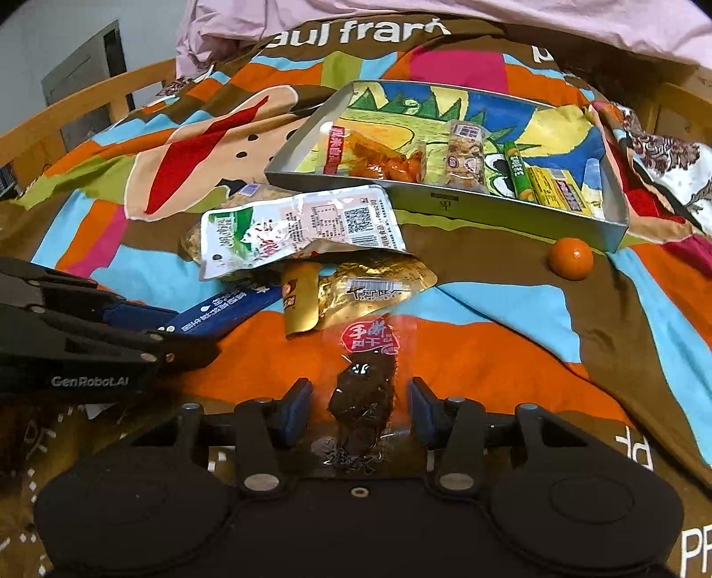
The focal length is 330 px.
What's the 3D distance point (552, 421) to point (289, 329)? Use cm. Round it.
15 cm
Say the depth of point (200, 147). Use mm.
345 mm
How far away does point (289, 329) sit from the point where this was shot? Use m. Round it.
0.19 m
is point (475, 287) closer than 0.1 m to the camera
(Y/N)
N
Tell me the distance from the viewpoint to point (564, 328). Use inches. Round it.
6 in
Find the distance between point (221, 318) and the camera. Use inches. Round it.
8 in
